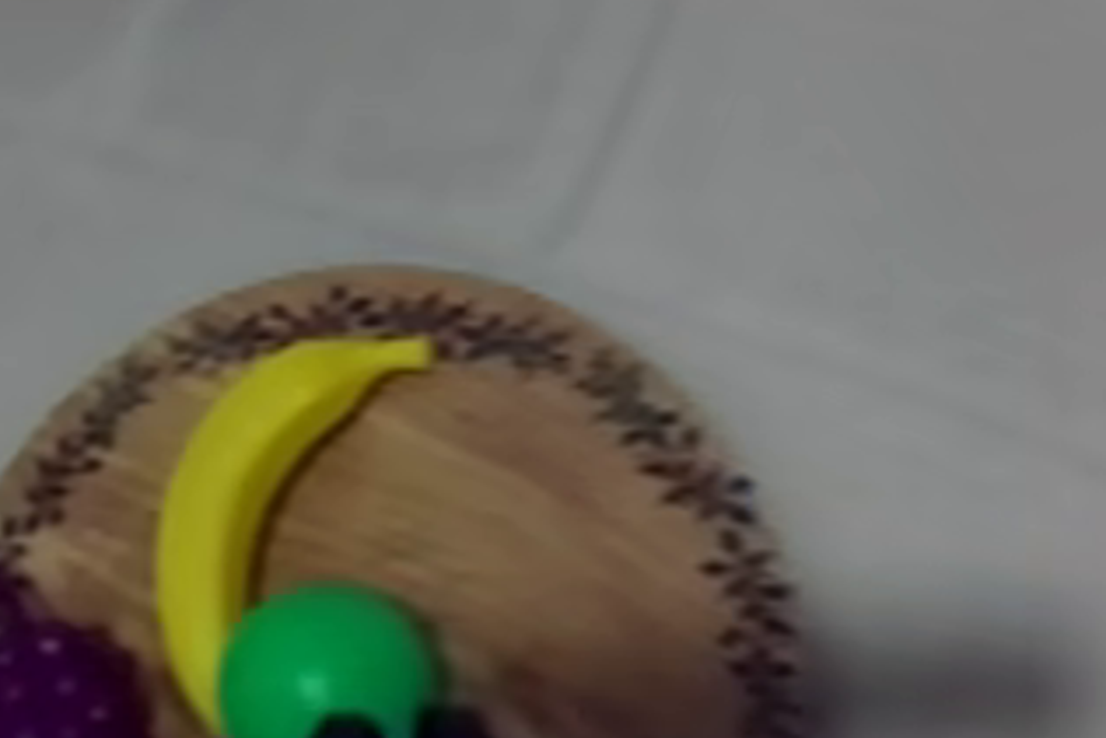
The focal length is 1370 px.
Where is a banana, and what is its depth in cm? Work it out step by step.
Pixel: (299, 389)
Edge pixels: (166, 652), (344, 339)
Size in pixels = √((344 − 166)² + (652 − 339)²) = 360 px
True size ≈ 12.0 cm
Depth = focal length × true size ÷ size in pixels = 1370 × 12.0 ÷ 360 = 45.7 cm
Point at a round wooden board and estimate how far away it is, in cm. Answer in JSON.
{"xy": [526, 494], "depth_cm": 44.6}
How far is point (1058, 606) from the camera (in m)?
0.397
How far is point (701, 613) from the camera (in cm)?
41.4
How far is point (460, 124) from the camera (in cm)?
50.5
